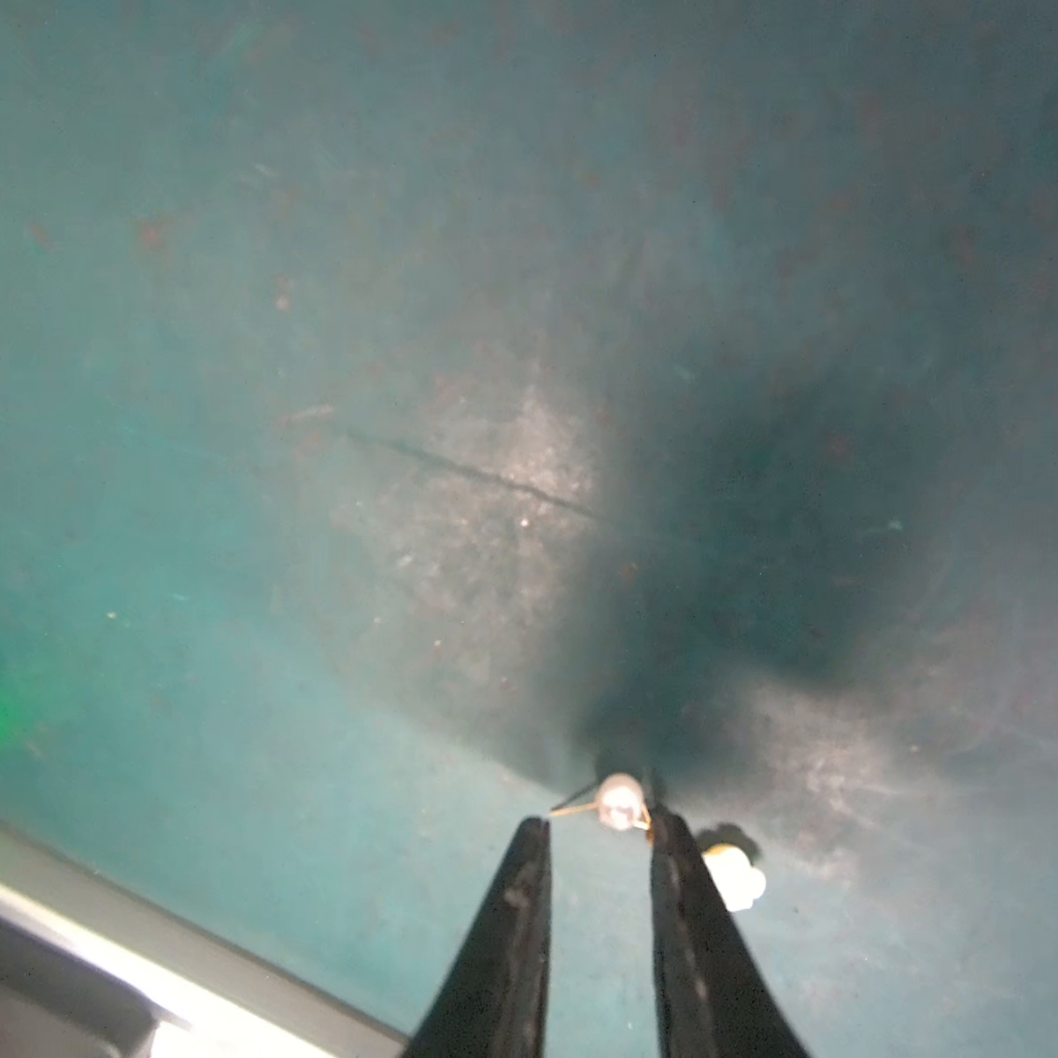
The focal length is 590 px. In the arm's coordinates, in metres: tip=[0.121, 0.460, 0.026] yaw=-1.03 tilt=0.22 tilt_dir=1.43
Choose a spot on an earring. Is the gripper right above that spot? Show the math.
Earring: at (620, 803)
Going straight down, the gripper lands at: (592, 820)
Error right in the image: about 0.005 m
Error up in the image: about 0.004 m
Image right, in the arm's axes = (cos(yaw), sin(yaw)) = (cos(-1.03), sin(-1.03)) = (0.515, -0.857)
Image up, in the arm's axes = (-sin(yaw), cos(yaw)) = (0.857, 0.515)
Move = error right * image right + error up * image up = 0.005 * (0.515, -0.857) + 0.004 * (0.857, 0.515) = (0.006, -0.002) m
New position = tip + move = (0.121, 0.460) + (0.006, -0.002) = (0.127, 0.458) m
Distance to move = sqrt(0.006^2 + (-0.002)^2) = 0.006 m
Lined up (within 0.02 m)? 0.006 < 0.02, so yes
